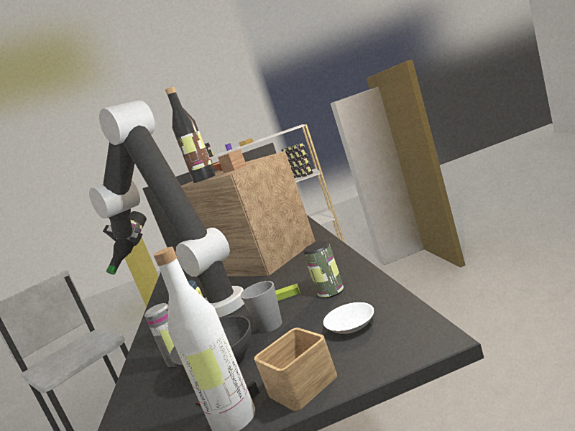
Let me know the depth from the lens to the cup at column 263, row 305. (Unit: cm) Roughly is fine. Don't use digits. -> Ninety-two centimetres.
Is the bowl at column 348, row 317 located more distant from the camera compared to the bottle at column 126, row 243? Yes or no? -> No.
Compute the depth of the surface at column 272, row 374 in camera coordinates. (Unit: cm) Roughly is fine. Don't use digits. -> Sixty-seven centimetres.
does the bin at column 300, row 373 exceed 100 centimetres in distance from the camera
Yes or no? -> No.
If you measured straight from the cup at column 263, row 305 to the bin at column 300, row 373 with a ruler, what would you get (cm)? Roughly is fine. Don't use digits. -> Twenty-seven centimetres.
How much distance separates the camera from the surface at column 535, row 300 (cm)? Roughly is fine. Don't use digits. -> Two hundred fifteen centimetres.
